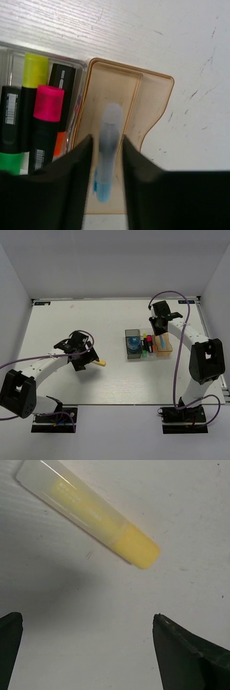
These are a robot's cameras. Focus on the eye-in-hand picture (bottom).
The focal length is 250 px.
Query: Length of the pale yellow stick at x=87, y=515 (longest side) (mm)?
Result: Approximately 116mm.
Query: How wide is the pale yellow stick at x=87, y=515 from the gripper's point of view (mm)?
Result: Approximately 23mm.
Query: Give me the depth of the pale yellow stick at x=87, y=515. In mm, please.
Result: Approximately 160mm.
